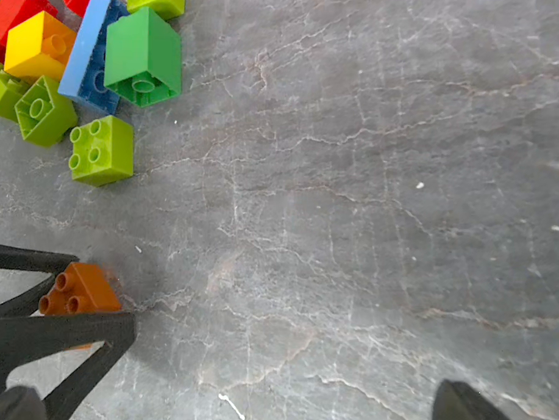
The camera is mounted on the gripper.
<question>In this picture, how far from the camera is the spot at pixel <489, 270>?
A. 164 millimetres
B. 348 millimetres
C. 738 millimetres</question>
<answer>A. 164 millimetres</answer>
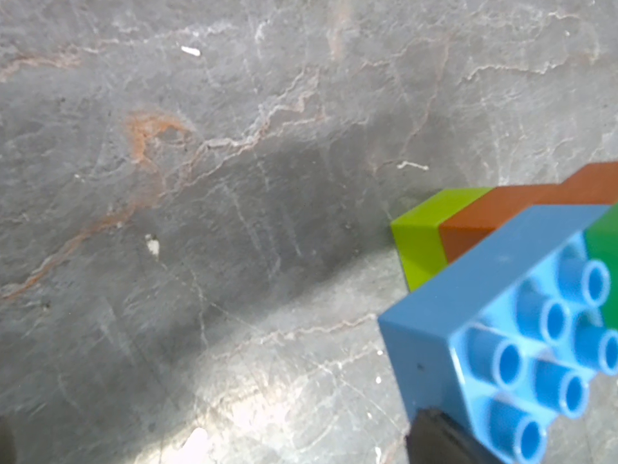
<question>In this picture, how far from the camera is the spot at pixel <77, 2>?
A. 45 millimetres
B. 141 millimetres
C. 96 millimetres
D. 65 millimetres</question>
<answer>C. 96 millimetres</answer>
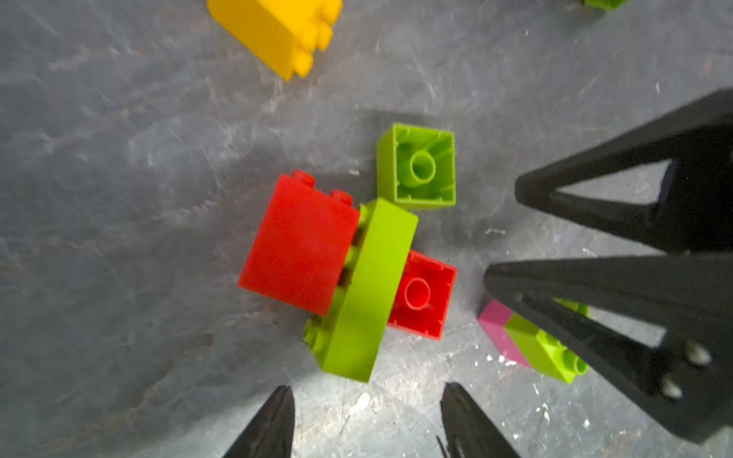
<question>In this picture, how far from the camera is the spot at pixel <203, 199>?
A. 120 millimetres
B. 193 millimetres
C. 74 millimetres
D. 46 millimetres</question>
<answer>A. 120 millimetres</answer>
